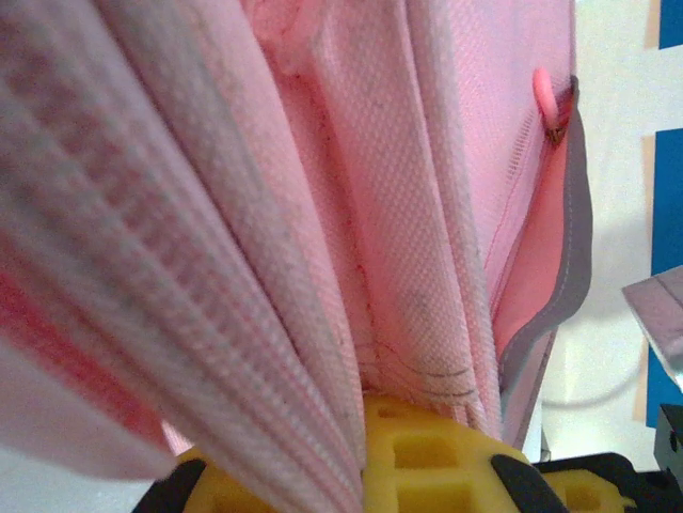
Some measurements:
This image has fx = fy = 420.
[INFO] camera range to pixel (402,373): 7.8 centimetres.
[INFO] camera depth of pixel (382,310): 7.4 centimetres.
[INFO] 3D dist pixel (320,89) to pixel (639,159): 68.3 centimetres.
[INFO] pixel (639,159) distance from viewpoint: 58.5 centimetres.
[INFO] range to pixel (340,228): 7.0 centimetres.
